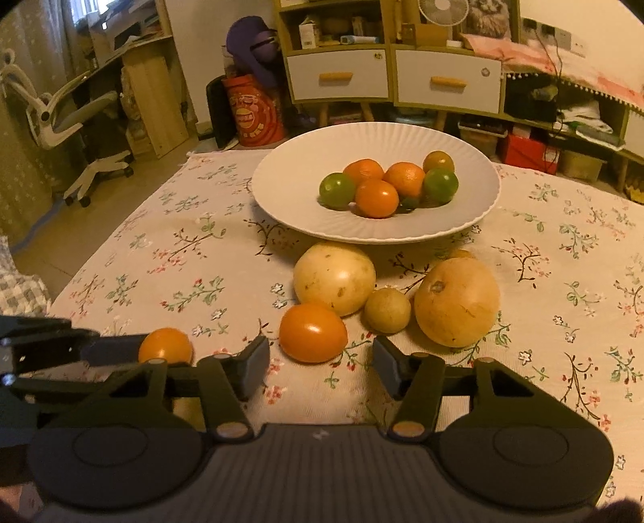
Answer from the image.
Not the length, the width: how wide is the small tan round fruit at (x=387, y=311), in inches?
1.1 inches
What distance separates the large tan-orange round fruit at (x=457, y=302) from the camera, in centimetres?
13.9 centimetres
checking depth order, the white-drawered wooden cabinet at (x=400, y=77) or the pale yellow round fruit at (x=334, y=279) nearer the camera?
the pale yellow round fruit
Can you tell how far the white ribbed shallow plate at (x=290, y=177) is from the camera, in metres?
0.264 metres
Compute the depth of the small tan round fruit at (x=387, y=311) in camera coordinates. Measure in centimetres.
16.4 centimetres
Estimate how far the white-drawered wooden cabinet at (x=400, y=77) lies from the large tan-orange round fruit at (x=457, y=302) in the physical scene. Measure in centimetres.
98.5 centimetres
